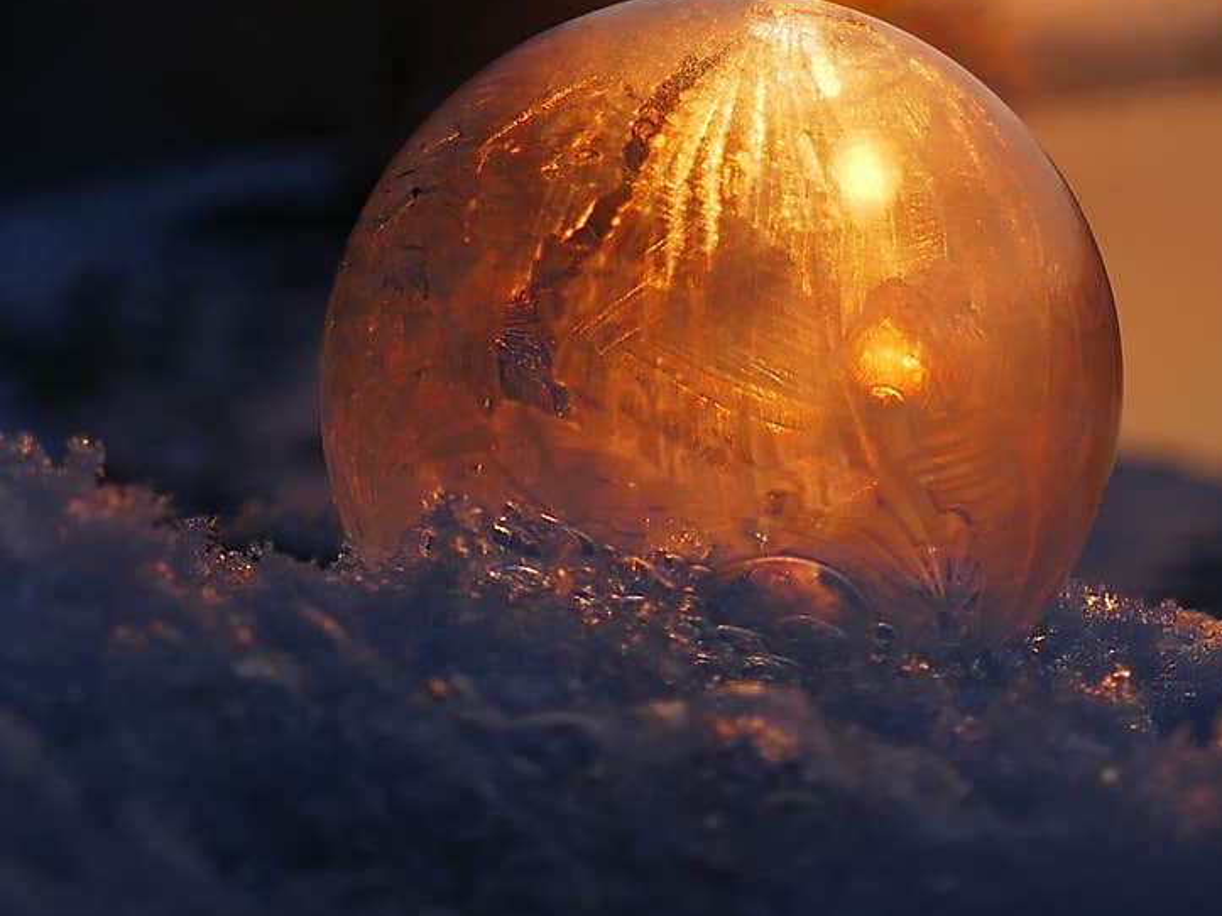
1. How far away from the viewer does the ice sphere sit?
21.7 centimeters.
